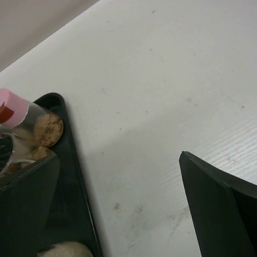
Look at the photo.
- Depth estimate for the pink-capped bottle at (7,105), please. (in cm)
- Approximately 27.1 centimeters
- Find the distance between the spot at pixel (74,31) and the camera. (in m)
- Approximately 0.462 meters
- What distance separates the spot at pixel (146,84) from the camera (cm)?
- Approximately 32.9 centimeters
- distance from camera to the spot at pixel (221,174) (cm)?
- Approximately 9.9 centimeters
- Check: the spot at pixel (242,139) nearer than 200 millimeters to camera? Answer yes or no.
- No
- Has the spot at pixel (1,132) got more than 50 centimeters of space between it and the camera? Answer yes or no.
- No
